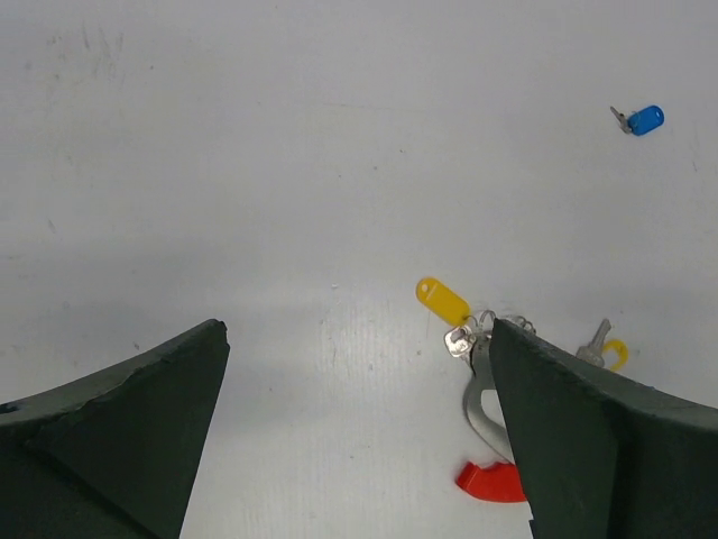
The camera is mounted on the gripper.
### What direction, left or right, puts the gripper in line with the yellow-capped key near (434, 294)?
right

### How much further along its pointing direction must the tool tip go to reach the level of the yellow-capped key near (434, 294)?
12.5 cm

